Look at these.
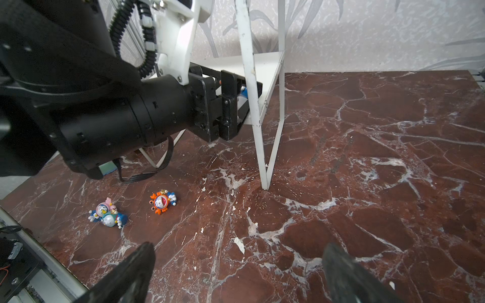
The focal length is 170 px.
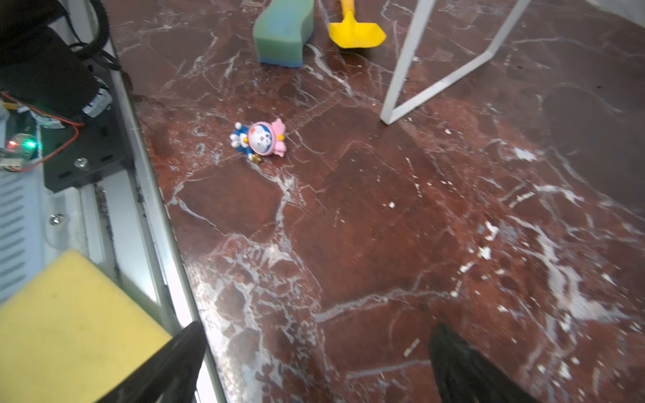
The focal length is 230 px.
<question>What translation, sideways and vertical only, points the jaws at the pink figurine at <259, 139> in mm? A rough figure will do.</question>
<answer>48 to the left / 42 up</answer>
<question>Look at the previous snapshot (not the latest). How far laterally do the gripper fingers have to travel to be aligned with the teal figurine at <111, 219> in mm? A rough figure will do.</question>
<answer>247 to the left</answer>
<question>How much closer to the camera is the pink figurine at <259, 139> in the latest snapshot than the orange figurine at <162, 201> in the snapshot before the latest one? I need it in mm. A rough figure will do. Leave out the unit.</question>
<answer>133</answer>
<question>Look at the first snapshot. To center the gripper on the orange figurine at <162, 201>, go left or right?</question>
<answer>left</answer>
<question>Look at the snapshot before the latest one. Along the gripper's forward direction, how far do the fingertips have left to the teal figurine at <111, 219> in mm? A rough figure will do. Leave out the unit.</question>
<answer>191</answer>
